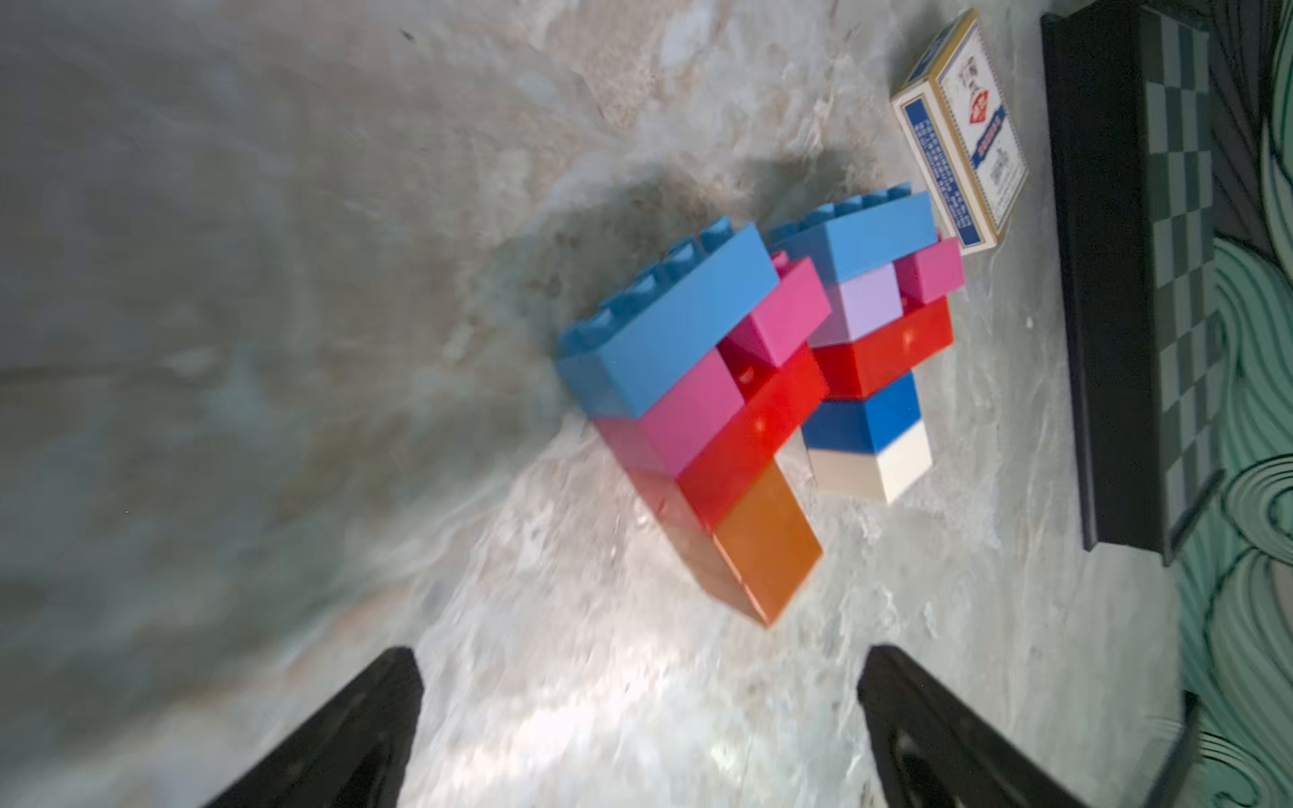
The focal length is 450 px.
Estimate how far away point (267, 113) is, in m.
0.104
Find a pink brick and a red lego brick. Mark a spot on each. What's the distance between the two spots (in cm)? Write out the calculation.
Pink brick: pixel (931, 271), depth ≈ 18.2 cm
Red lego brick: pixel (864, 365), depth ≈ 16.3 cm
Gap in the image plane ≈ 5.3 cm
Depth gap = 18.2 − 16.3 = 1.9 cm
Distance = √(gap in the image plane² + depth gap²) = √(5.3² + 1.9²) = 5.6 cm
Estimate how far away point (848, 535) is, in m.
0.207
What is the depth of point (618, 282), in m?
0.148
